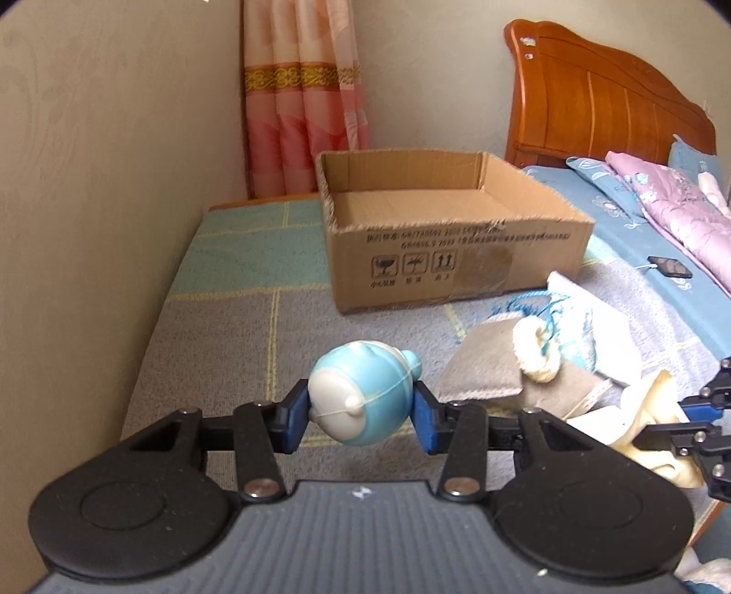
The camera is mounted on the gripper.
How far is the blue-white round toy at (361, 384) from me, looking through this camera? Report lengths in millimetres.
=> 114 millimetres
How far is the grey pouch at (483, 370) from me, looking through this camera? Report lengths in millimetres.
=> 190 millimetres
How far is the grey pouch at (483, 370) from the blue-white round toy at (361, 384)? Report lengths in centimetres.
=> 10.5 centimetres
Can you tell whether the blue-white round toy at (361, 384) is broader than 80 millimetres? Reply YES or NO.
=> NO
